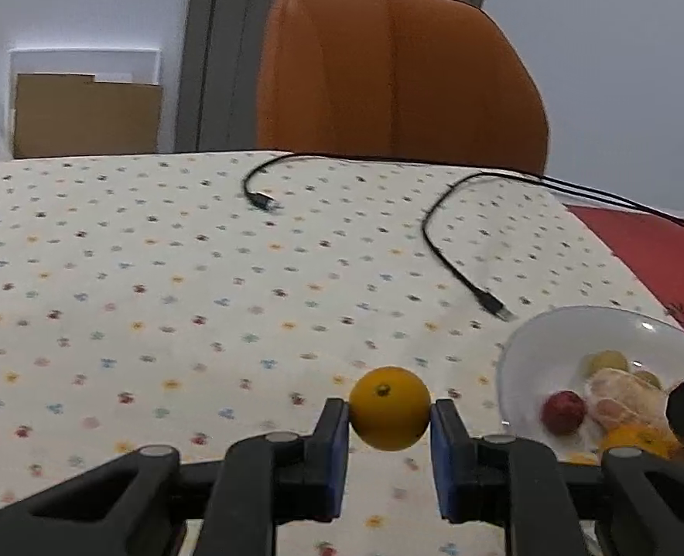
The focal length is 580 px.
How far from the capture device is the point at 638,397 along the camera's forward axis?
0.952 ft

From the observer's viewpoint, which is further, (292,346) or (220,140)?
(220,140)

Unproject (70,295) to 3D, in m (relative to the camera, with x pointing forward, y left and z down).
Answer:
(0.329, 0.169, 0.010)

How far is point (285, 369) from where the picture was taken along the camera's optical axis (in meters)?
0.312

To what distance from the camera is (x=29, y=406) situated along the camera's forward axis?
0.838 ft

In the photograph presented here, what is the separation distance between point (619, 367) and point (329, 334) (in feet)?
0.582

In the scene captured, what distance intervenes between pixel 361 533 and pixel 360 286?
188mm

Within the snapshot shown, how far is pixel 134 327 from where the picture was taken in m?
0.318

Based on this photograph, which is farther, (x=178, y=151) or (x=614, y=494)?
(x=178, y=151)

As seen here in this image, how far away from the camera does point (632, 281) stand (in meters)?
0.458

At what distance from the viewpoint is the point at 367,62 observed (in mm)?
668

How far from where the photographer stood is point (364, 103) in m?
0.682

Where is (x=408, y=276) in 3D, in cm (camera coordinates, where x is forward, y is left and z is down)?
(40.9, -4.8, -0.1)

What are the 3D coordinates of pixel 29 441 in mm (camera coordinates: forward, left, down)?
(238, 151, 77)

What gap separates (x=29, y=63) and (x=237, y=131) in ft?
2.245

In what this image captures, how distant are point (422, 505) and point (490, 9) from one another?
5.613ft

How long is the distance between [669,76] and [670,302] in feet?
2.543

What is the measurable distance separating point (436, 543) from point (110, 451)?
155 millimetres

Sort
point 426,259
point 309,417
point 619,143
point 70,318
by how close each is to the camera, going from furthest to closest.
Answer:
point 619,143
point 426,259
point 70,318
point 309,417

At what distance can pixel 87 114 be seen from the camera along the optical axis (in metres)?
1.495

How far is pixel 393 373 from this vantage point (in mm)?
162

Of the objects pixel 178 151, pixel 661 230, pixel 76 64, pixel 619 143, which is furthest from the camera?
pixel 178 151

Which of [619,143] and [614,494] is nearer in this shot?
[614,494]
